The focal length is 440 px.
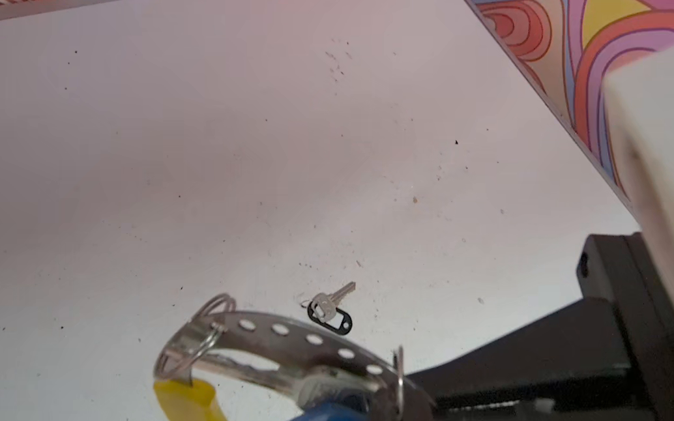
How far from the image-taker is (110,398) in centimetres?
40.5

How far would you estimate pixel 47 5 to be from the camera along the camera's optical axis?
555 mm

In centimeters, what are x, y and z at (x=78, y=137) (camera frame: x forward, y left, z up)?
(48.5, 25.9, 7.3)

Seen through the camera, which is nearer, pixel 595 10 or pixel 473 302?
pixel 473 302

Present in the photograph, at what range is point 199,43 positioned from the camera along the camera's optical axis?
0.564m

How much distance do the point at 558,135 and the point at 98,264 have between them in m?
0.628

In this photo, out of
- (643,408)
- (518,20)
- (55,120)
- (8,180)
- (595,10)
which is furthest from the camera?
(518,20)

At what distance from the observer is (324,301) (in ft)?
1.540

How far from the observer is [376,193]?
1.759 ft

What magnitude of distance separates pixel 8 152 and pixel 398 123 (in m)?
0.420

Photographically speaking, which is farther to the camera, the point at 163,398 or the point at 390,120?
the point at 390,120

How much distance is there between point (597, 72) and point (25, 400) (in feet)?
2.605

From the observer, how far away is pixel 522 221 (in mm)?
569

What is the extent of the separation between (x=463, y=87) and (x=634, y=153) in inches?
24.91

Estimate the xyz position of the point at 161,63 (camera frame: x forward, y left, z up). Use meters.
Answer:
(0.541, 0.203, 0.166)

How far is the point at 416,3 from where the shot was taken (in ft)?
2.283

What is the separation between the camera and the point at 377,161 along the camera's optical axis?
554 mm

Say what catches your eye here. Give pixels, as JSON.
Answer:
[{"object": "black-tagged key", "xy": [332, 318]}, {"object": "keyring", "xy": [295, 336]}]
